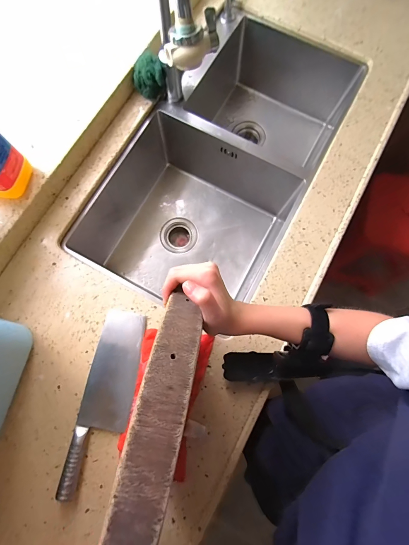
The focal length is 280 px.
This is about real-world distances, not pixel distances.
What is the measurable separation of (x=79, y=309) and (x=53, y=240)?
16.1 cm

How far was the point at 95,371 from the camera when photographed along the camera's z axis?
0.55 meters

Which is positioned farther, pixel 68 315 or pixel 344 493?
pixel 68 315

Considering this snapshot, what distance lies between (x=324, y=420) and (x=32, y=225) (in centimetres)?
64.9

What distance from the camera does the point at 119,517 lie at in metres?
0.19

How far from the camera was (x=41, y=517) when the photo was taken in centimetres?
50.1

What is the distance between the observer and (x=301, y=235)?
2.018ft

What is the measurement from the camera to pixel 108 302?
576mm

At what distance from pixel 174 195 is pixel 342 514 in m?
0.81

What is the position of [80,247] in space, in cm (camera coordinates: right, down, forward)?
(-31.9, -6.5, 72.3)

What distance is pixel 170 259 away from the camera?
2.728 feet

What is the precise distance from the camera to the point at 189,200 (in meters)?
0.88

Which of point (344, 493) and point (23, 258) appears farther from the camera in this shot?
point (23, 258)

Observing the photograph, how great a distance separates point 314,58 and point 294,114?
0.18m

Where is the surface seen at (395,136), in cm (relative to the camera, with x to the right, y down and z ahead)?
(67.4, -48.0, 99.4)

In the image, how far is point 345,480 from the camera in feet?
0.89

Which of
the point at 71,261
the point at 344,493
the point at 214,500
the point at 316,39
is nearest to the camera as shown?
the point at 344,493

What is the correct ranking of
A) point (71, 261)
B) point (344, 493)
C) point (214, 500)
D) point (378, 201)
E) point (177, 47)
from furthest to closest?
point (378, 201) → point (71, 261) → point (214, 500) → point (177, 47) → point (344, 493)

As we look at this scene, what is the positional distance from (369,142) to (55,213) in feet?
2.43

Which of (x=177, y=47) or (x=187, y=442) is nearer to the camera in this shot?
(x=177, y=47)

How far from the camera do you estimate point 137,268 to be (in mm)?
827

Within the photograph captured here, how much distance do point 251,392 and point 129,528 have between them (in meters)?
0.38

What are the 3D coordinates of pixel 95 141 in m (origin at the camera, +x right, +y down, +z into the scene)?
(-0.248, -0.299, 0.641)
